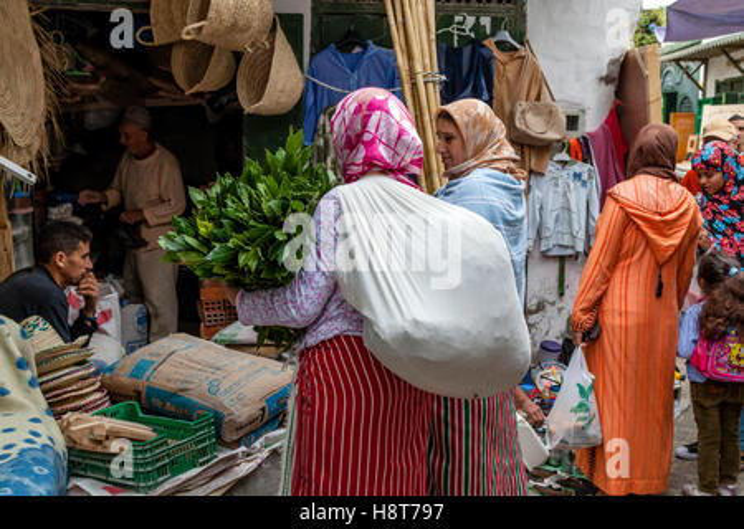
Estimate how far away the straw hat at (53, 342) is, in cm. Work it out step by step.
Endpoints: (23, 330), (89, 336)
True size ≈ 31.0 cm
Size in the image = sqrt((89 - 23)^2 + (336 - 330)^2) = 66 px
Focal length ≈ 700 px
Distance = focal length * true size / size in the image = 700 * 31.0 / 66 = 328.8 cm
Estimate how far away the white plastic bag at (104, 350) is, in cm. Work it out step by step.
Endpoints: (103, 331), (103, 370)
True size ≈ 24.0 cm
Size in the image = 370 - 331 = 39 px
Distance = focal length * true size / size in the image = 700 * 24.0 / 39 = 430.8 cm
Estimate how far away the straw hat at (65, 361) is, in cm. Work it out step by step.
Endpoints: (35, 365), (91, 351)
True size ≈ 26.0 cm
Size in the image = sqrt((91 - 35)^2 + (365 - 351)^2) = 58 px
Distance = focal length * true size / size in the image = 700 * 26.0 / 58 = 313.8 cm
